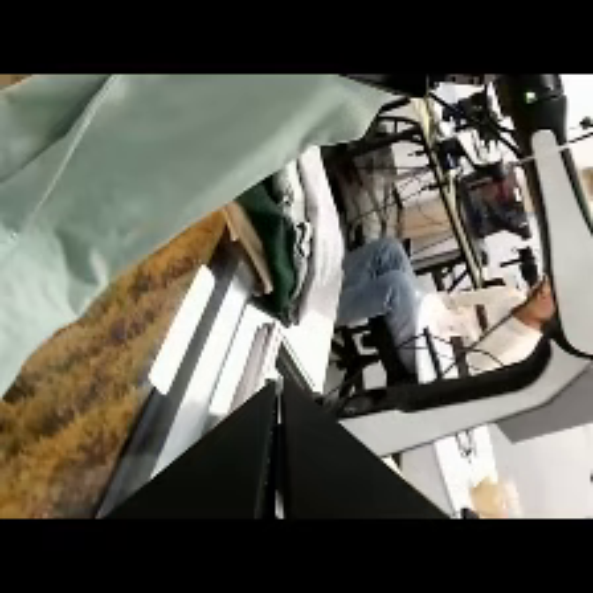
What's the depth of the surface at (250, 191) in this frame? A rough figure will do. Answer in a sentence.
It's roughly 80 cm from the lens.
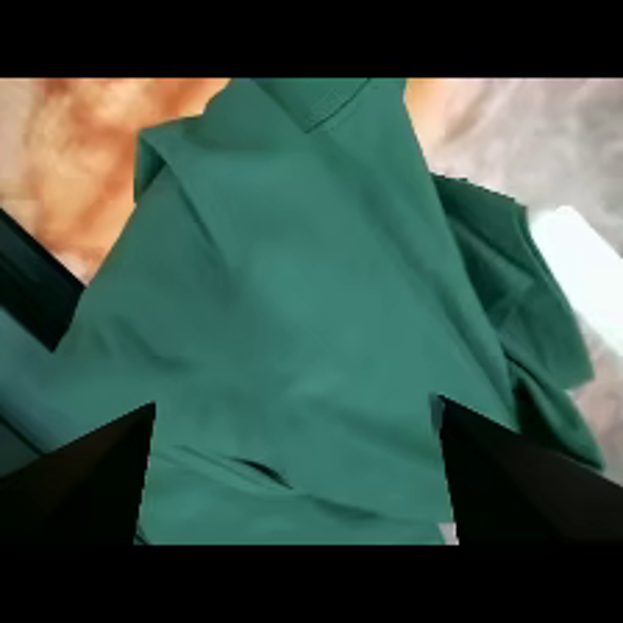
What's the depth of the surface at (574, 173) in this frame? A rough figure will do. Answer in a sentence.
It's roughly 31 cm from the lens.
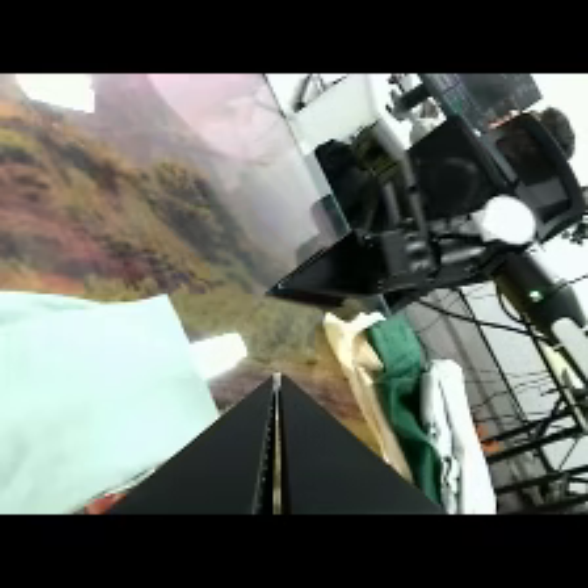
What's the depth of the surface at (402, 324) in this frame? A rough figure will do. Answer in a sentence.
It's roughly 110 cm from the lens.
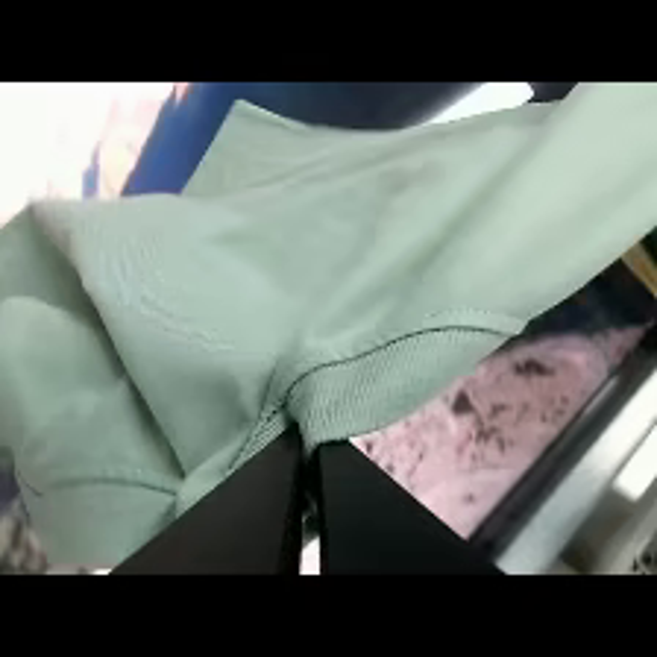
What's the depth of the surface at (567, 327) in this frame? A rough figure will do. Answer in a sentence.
It's roughly 77 cm from the lens.
